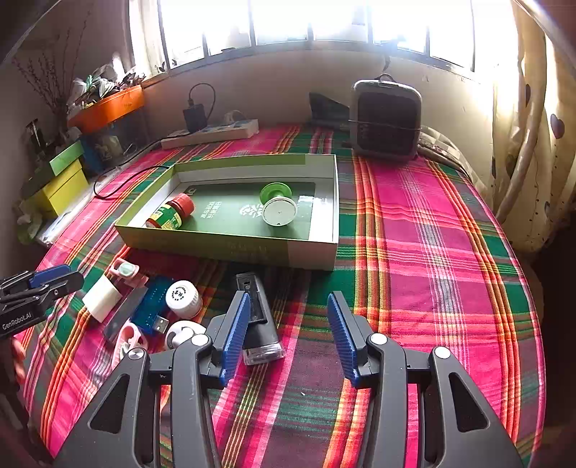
Tell me how far into the scene point (x=272, y=230) sits, measured from the camera. Round it. 22 cm
Which is the more faraway one, point (x=144, y=86) or point (x=443, y=106)? Point (x=144, y=86)
What depth does the camera see point (x=427, y=100) at? Round it. 37 cm
